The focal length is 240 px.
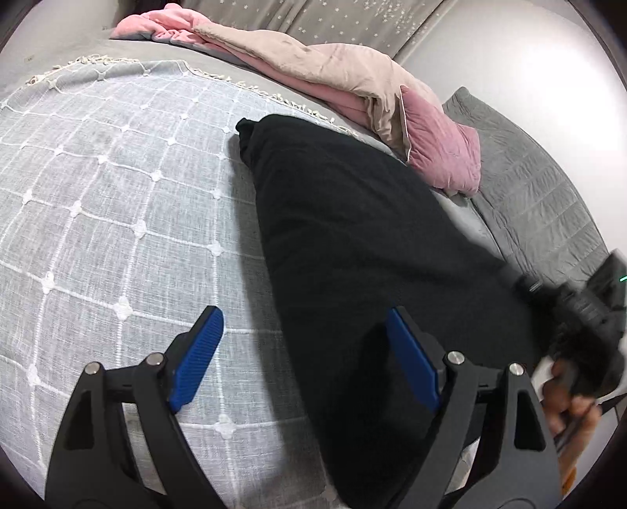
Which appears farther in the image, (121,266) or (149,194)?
(149,194)

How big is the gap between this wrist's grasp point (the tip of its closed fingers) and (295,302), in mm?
15

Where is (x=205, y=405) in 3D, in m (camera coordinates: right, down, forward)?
(-0.064, 0.101, 0.123)

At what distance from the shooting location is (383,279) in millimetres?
146

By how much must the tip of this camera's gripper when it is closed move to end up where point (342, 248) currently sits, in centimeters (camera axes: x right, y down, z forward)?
(2.5, -3.6, 2.2)

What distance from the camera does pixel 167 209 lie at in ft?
0.634

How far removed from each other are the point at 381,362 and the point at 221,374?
10.5 cm

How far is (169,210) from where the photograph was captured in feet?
0.636

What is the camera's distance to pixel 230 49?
547 mm

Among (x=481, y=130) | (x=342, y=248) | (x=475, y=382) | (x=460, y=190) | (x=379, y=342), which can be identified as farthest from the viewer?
(x=481, y=130)

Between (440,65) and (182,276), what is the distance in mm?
2535

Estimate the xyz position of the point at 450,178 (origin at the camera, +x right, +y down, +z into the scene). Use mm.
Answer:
(587, -288, 809)

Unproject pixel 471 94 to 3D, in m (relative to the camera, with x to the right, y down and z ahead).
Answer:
(1.317, -1.230, 1.248)

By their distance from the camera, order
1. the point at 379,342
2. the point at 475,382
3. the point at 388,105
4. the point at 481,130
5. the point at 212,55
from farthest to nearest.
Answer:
the point at 481,130 > the point at 388,105 > the point at 212,55 > the point at 379,342 > the point at 475,382

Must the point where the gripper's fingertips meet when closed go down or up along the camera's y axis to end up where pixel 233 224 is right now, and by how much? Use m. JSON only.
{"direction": "up", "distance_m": 0.060}

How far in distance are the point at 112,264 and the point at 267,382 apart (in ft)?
0.481

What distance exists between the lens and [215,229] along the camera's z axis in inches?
8.32

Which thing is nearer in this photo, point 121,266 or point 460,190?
point 121,266

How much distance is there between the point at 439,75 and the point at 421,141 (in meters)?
1.611

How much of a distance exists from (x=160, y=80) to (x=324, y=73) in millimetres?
530

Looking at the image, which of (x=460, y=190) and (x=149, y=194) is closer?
(x=149, y=194)

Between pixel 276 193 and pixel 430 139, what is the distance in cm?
81.0

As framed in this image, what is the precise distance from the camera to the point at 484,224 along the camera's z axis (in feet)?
3.547

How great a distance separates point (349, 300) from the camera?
0.135 meters

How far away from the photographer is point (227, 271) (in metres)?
0.194

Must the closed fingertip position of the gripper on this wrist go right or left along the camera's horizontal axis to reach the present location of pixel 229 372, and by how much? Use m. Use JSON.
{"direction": "left", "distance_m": 0.052}

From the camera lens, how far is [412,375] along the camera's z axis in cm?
8.0
